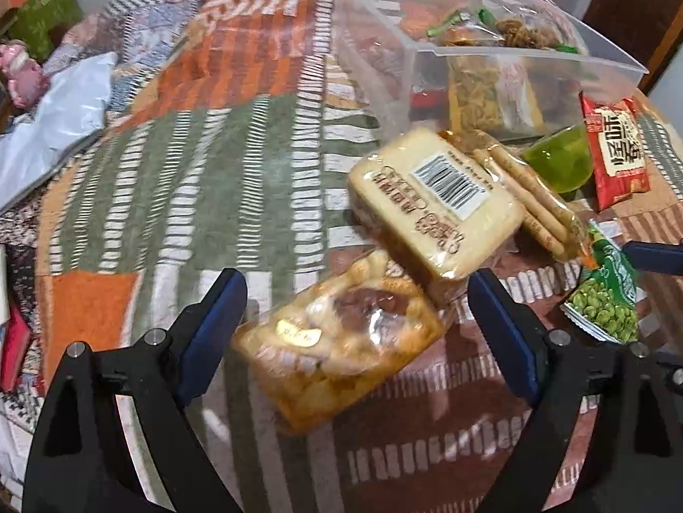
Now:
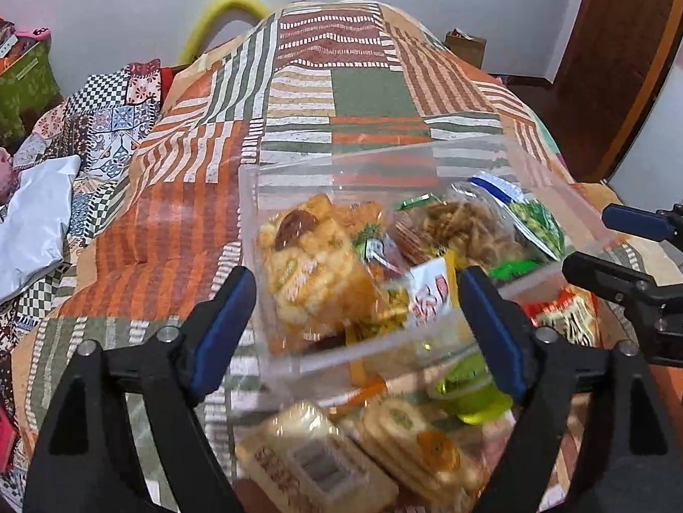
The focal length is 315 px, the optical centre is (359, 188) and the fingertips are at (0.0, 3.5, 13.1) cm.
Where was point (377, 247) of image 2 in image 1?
[470, 19]
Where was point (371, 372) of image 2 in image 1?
[468, 126]
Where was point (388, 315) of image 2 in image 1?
[484, 71]
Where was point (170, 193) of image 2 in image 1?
[247, 23]
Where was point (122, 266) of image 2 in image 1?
[192, 81]
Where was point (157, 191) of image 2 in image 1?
[234, 22]
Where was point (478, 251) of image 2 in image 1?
[545, 48]
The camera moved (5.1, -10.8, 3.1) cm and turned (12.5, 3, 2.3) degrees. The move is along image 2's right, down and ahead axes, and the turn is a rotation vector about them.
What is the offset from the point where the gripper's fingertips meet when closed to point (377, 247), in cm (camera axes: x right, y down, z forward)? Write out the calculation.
Same point in image 1: (470, 19)
Lens distortion: too large to triangulate
Estimated depth ~ 17.5 cm
Right of the camera = (x - centre x) * depth / focal length = (377 - 359) * 17.5 / 315 = 1.0 cm
Down from the camera = (y - centre y) * depth / focal length = (247 - 188) * 17.5 / 315 = 3.3 cm
Offset = (right, down, depth) - fingertips = (1.0, 3.3, 17.5) - (0.0, 3.5, 13.1) = (1.0, -0.2, 4.4) cm
Between the fingers? no
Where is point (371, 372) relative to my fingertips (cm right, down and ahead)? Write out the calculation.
Same point in image 1: (468, 126)
Lens distortion: too large to triangulate
Estimated depth ~ 15.9 cm
Right of the camera ~ 0.7 cm
Down from the camera ~ 10.6 cm
Offset = (right, down, depth) - fingertips = (0.7, 10.6, 15.9) - (0.0, 3.5, 13.1) = (0.7, 7.1, 2.8) cm
Between the fingers? no
